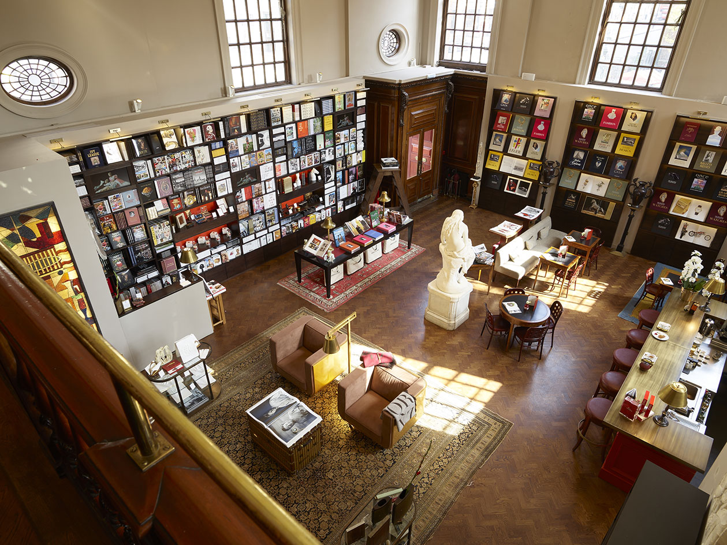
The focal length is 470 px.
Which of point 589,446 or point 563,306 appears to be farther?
point 563,306

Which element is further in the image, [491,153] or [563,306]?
[491,153]

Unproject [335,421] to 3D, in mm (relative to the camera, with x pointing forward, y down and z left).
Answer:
(6359, 2026, 386)

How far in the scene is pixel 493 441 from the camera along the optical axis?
6.13 m

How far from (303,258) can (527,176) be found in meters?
6.19

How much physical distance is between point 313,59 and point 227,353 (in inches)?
249

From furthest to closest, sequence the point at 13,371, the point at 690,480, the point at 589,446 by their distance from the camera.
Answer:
the point at 589,446, the point at 690,480, the point at 13,371

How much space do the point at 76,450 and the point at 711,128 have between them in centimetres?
1097

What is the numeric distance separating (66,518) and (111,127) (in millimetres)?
6715

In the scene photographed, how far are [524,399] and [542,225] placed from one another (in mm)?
5075

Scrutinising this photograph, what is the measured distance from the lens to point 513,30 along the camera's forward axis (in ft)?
35.2

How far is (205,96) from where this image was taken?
8.37 metres

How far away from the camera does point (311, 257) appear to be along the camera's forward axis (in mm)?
8820

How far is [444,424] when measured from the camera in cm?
638

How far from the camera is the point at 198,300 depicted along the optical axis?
294 inches

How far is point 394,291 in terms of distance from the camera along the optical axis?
9.17 meters

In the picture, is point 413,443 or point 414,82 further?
point 414,82

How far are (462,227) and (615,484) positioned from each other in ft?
13.3

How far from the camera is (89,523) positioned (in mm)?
1436

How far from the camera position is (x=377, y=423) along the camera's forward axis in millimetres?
5879

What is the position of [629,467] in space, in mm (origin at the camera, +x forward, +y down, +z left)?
(5441, 2279, -3097)

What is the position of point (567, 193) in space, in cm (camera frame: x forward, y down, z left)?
(1110, -187, -486)

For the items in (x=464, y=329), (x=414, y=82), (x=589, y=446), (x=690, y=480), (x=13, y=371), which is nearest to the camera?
(x=13, y=371)
